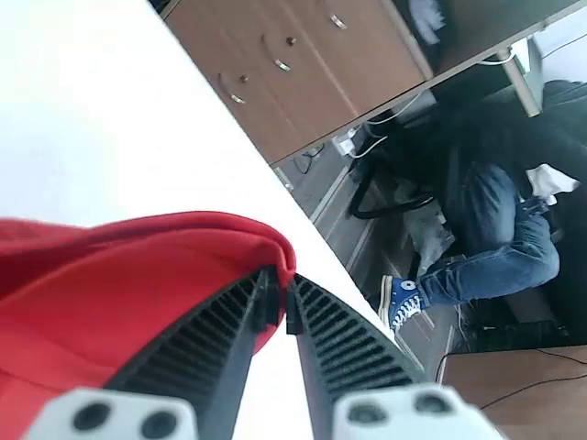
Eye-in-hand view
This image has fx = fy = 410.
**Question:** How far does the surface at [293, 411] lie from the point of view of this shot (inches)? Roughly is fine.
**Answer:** 10 in

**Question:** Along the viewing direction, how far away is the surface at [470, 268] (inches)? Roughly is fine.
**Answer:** 48 in

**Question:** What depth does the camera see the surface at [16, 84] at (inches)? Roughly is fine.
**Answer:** 8 in

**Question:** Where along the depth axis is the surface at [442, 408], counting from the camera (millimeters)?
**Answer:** 74 mm

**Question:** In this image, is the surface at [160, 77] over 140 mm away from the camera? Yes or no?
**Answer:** yes

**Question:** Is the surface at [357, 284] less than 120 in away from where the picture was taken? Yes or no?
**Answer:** yes

